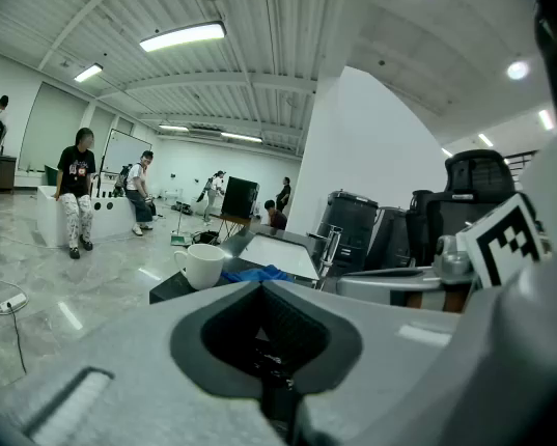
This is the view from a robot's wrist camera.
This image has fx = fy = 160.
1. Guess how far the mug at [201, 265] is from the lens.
Roughly 28.5 centimetres.
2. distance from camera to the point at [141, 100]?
Roughly 245.2 centimetres.
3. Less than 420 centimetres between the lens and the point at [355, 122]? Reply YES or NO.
YES.
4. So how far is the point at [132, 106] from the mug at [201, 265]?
Roughly 589.0 centimetres.
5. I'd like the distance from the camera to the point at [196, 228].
Roughly 337.9 centimetres.
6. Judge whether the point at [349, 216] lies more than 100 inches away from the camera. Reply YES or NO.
NO.
